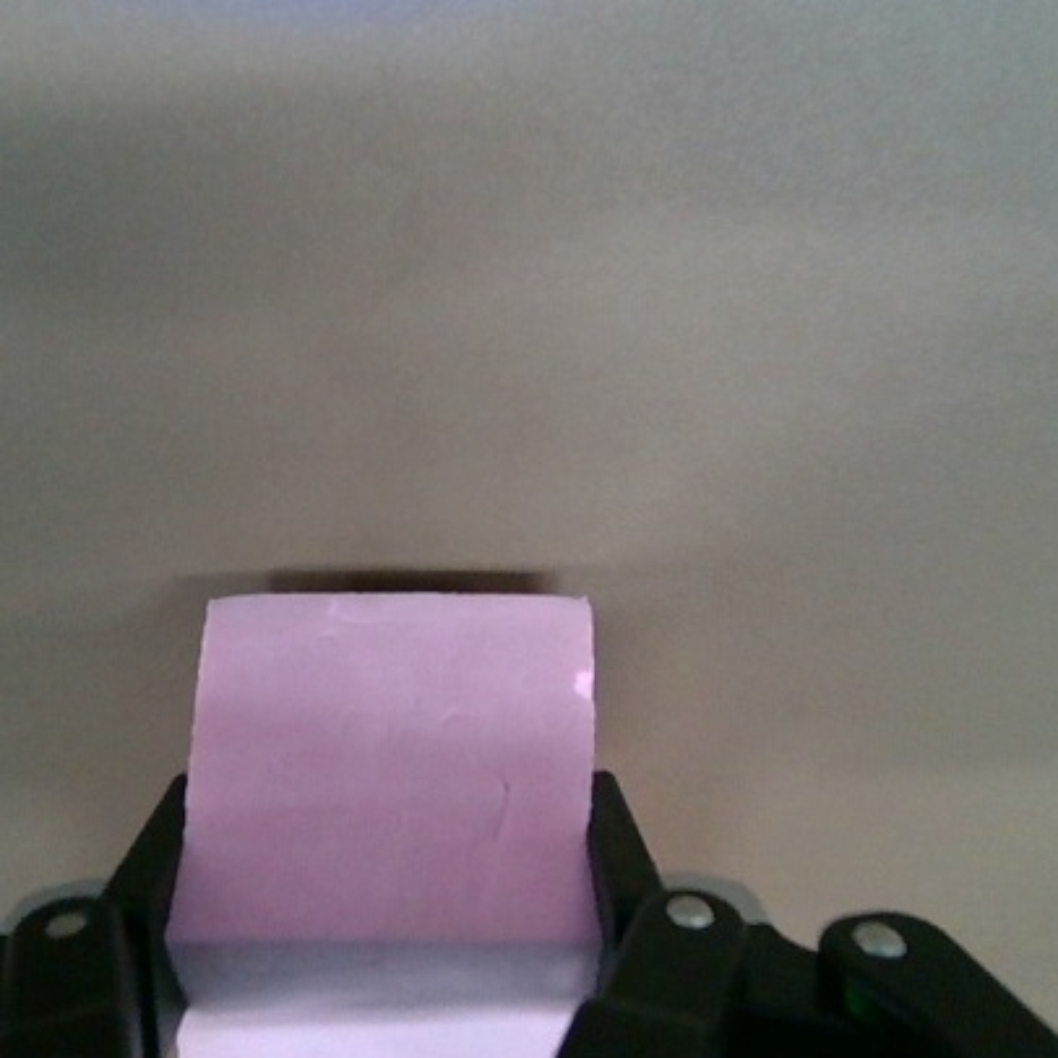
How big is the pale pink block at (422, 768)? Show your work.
Actual size ≈ 5.3 cm
Edges: (191, 768), (590, 768)
Size in pixels = 590 - 191 = 399 px
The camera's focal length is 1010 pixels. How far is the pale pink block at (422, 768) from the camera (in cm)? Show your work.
Distance = focal length · actual size / size in pixels = 1010 · 5.3 / 399 = 13.4 cm
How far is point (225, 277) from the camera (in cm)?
15.6
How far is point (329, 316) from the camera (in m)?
0.158
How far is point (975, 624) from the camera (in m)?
0.183
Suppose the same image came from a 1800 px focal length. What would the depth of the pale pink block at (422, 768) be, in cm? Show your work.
Distance = focal length · actual size / size in pixels = 1800 · 5.3 / 399 = 23.9 cm
